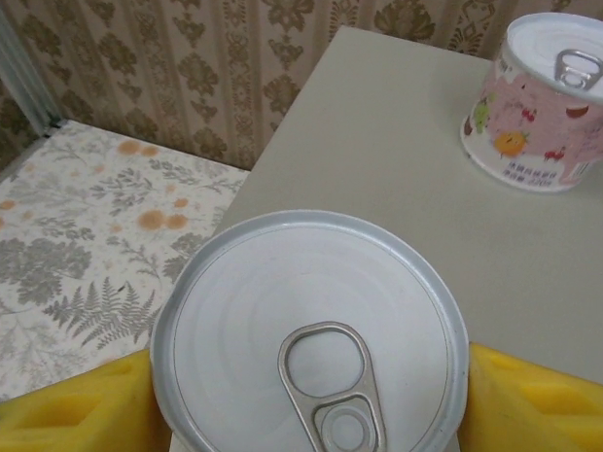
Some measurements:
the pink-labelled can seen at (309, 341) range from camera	0.090 meters
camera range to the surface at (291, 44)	0.490 meters
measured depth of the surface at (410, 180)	0.209 meters
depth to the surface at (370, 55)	0.280 meters
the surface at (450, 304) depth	0.096 meters
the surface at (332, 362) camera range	0.088 meters
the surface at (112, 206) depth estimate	0.622 meters
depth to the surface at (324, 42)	0.472 meters
